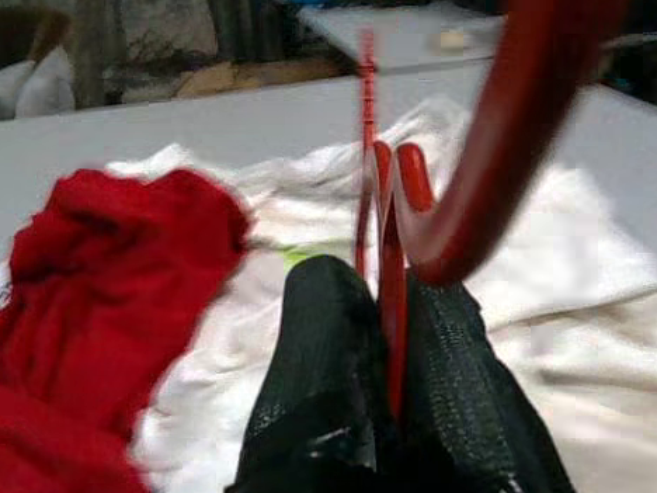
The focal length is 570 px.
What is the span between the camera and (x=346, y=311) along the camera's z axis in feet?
0.243

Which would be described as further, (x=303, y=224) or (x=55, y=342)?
(x=303, y=224)

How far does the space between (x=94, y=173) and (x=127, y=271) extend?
0.064m

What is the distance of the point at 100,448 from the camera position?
217 millimetres

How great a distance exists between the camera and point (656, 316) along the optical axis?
262 mm

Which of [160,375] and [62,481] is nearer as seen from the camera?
[62,481]

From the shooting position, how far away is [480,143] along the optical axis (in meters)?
0.050

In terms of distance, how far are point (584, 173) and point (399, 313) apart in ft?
1.421

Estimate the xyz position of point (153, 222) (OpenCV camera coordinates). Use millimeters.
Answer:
(-88, -12, 286)

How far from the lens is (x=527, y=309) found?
0.241m

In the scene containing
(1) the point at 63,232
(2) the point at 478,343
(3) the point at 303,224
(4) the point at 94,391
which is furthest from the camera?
(3) the point at 303,224

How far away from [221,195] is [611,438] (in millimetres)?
216

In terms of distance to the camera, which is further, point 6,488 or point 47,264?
point 47,264

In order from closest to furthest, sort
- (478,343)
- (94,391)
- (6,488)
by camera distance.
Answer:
1. (478,343)
2. (6,488)
3. (94,391)

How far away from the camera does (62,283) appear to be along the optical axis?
285 millimetres

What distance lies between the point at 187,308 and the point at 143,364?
0.037m

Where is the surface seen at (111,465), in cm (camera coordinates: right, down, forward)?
(-8.1, 8.1, 21.3)

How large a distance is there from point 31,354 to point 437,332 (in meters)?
0.241

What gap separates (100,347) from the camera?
0.254 metres

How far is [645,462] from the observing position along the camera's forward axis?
185 mm

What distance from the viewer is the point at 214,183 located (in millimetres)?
318

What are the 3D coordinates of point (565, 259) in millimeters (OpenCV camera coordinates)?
(113, 6, 272)

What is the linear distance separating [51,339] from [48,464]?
0.073 meters
